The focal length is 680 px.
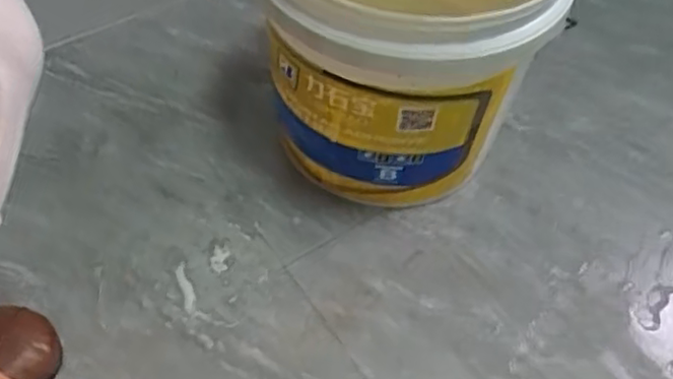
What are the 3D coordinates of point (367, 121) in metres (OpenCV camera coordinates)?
(0.026, -0.056, 0.556)

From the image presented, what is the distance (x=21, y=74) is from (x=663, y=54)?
0.76 m

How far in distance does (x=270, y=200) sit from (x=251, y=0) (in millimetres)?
314

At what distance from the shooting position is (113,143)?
2.248 ft

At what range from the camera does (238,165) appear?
67.3 centimetres

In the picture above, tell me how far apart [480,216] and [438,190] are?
0.06 m

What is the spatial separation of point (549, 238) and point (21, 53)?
0.51m

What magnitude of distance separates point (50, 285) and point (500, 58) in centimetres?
42.4

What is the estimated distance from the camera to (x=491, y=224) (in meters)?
0.66

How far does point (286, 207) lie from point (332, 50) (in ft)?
0.66

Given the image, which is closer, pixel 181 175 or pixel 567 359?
pixel 567 359

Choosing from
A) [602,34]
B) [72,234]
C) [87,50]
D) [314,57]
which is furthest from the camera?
[602,34]

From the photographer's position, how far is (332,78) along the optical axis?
0.52 metres

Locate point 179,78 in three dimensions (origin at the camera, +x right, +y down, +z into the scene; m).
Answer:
(-0.173, -0.122, 0.732)

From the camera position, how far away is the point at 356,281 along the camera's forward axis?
1.991ft

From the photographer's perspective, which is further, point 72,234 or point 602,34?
point 602,34

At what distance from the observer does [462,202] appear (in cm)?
66.8

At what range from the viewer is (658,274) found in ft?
2.05

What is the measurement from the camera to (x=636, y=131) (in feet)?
2.39

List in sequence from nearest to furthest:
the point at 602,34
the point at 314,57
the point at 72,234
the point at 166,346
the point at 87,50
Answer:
the point at 314,57, the point at 166,346, the point at 72,234, the point at 87,50, the point at 602,34

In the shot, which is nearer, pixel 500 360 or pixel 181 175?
pixel 500 360

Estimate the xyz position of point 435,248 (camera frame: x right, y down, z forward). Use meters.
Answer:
(0.092, 0.054, 0.639)

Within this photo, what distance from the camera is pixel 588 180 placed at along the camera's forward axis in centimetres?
68.8
